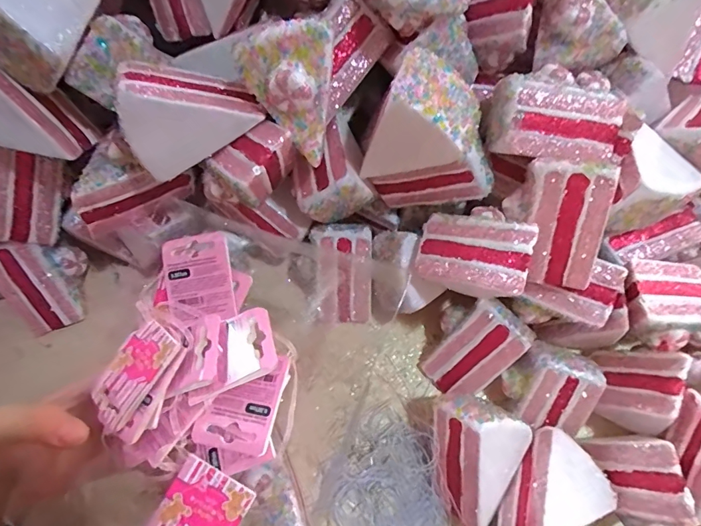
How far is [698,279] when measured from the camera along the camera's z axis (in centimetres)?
32.8

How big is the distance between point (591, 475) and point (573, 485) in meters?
0.021

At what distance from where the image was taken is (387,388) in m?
0.376

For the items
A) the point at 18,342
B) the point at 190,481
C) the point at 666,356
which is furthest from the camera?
the point at 18,342

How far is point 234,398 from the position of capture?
25.7cm

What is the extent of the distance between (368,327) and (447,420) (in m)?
0.107

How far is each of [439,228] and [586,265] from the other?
0.343 ft

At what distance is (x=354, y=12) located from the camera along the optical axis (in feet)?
0.992

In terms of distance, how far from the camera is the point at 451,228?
0.315 meters

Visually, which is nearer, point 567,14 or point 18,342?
point 567,14

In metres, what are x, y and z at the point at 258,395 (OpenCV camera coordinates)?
(-0.055, 0.079, 0.257)

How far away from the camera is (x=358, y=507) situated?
0.343m

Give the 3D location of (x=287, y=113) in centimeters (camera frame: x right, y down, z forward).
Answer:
(-4.0, -9.5, 27.2)

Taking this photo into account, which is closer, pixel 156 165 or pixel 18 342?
pixel 156 165

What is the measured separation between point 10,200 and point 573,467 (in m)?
0.472

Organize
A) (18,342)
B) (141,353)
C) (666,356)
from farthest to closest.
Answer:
(18,342) > (666,356) > (141,353)

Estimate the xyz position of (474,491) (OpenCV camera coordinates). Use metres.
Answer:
(0.089, 0.163, 0.306)

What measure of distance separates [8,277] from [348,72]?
1.112 ft

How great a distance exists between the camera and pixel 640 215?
320mm

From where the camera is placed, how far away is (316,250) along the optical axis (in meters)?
0.372

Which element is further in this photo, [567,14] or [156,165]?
[567,14]

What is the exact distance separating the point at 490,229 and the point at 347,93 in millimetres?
148

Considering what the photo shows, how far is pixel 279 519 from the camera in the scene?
30.0 cm
